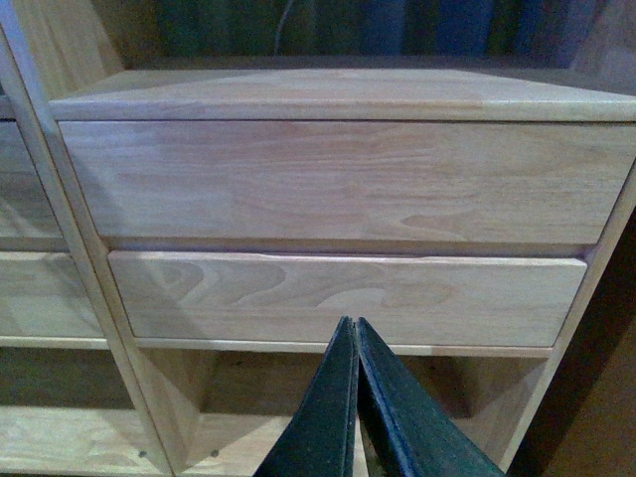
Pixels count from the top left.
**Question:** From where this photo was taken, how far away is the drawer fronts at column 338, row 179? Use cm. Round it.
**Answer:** Looks like 39 centimeters.

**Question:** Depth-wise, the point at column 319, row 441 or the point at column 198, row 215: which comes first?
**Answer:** The point at column 319, row 441 is closer to the camera.

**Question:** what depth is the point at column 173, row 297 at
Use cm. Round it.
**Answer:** It's roughly 49 centimeters from the lens.

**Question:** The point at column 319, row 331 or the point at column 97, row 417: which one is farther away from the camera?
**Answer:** The point at column 97, row 417.

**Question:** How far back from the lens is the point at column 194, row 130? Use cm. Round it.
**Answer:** The point at column 194, row 130 sits about 37 centimeters away.

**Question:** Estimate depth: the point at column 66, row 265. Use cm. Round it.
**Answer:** Looks like 47 centimeters.

